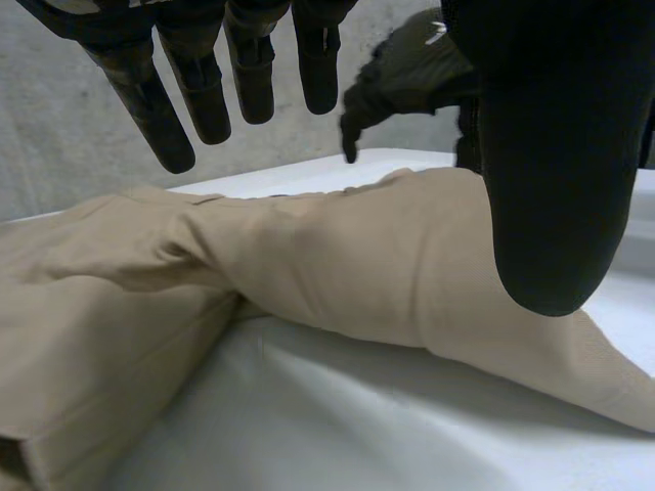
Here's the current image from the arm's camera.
Input: Is pixel (343, 444) nearer to the point the photo was taken from than pixel (62, 188)? Write 1 for yes and 0 for no.
Output: 1
Input: Is pixel (25, 25) nearer to the point the photo was taken from than pixel (176, 90)? Write 1 for yes and 0 for no.
Output: 1
Input: What is the Euclidean distance between pixel (25, 25) and pixel (176, 90)? Report lengths in centimetres. Reply in plain English.
Output: 19.3 cm
Input: Are the camera and pixel (107, 120) separated by more than 30 cm? Write 1 for yes and 0 for no.
Output: 1
Input: What's the camera depth reading for pixel (24, 207)? Report lengths in centimetres. Reply in plain English.
Output: I'd estimate 55.0 cm.
Input: Guess how far pixel (24, 16) is from the lens. Report lengths in centimetres. Reply in plain English.
Output: 50.5 cm from the camera.
Input: How far would I have to move to get from pixel (24, 16) to pixel (62, 188) in a straight line? Report lengths in centimetres. Reply in plain English.
Output: Around 21.8 cm.
Input: How distant is pixel (24, 207) from pixel (343, 444)? Report lengths in centimetres. Reply in plain English.
Output: I'd say 59.1 cm.
